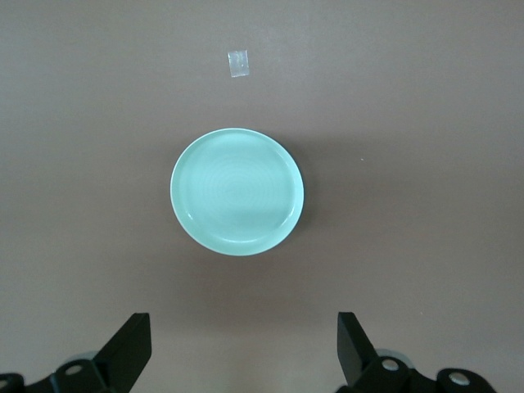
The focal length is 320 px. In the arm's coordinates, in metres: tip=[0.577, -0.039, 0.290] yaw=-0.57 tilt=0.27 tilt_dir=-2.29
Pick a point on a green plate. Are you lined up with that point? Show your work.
Green plate: pixel (237, 186)
Going straight down, the gripper lands at: (265, 170)
Offset right in the picture: about -0.039 m
Offset up in the picture: about -0.023 m
Picture right, in the arm's axes = (cos(yaw), sin(yaw)) = (cos(-0.57), sin(-0.57)) = (0.842, -0.540)
Picture up, in the arm's axes = (-sin(yaw), cos(yaw)) = (0.540, 0.842)
Move = offset right * picture right + offset up * picture up = -0.039 * (0.842, -0.540) + (-0.023) * (0.540, 0.842) = (-0.045, 0.002) m
Goal = tip + move = (0.577, -0.039) + (-0.045, 0.002) = (0.532, -0.037) m
Length of the move = sqrt((-0.045)^2 + 0.002^2) = 0.045 m
Lined up (within 0.02 m)? 0.045 >= 0.02, so no
